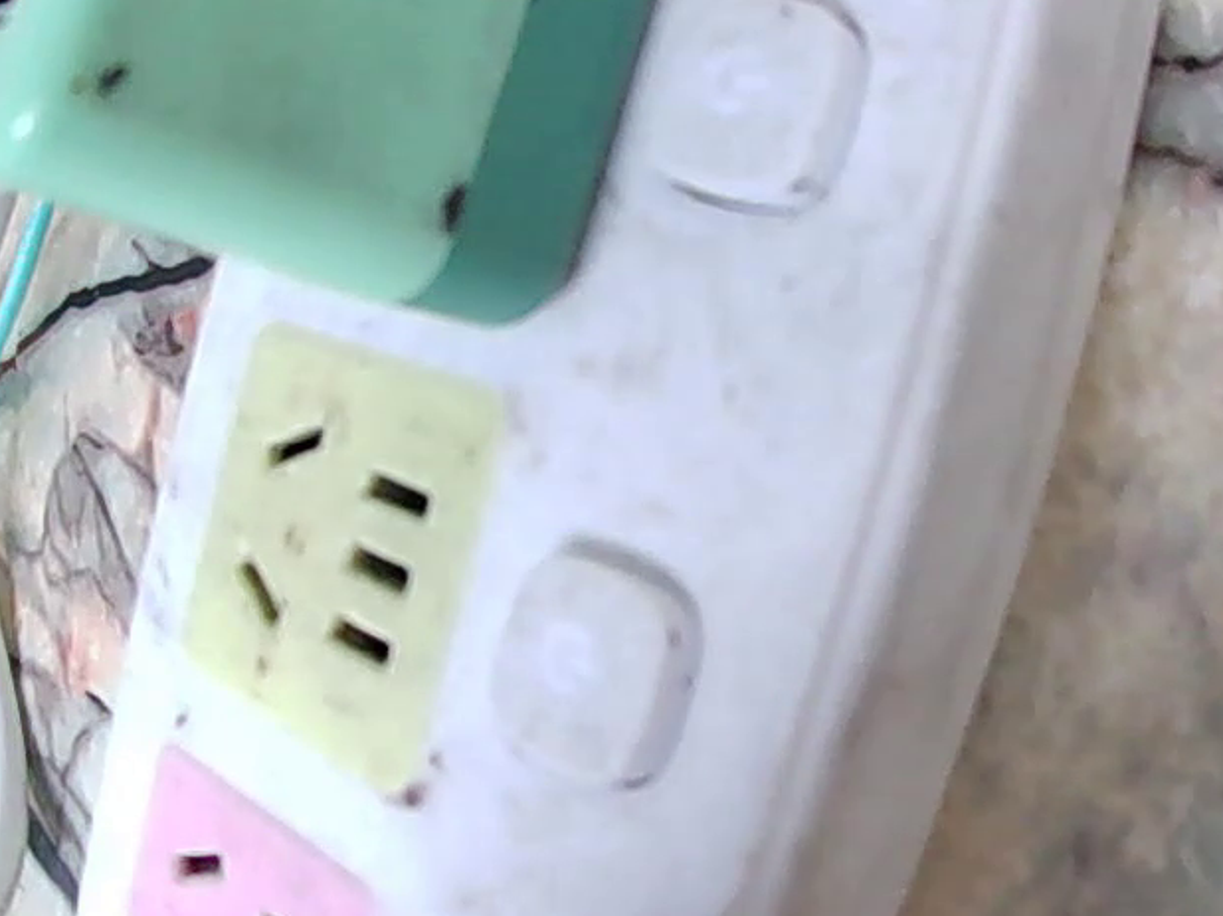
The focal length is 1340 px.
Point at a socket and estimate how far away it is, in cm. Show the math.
Location: (351, 493)
Opposite edges: (295, 730), (385, 357)
Apparent span = √((385 - 295)² + (730 - 357)²) = 384 px
Actual span ≈ 3.3 cm
Distance from the camera = focal length × actual span / apparent span = 1340 × 3.3 / 384 = 11.5 cm
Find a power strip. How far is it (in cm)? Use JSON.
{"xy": [553, 675], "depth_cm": 9.5}
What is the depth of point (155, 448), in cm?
18.1
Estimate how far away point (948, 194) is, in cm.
8.1
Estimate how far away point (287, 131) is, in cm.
7.4
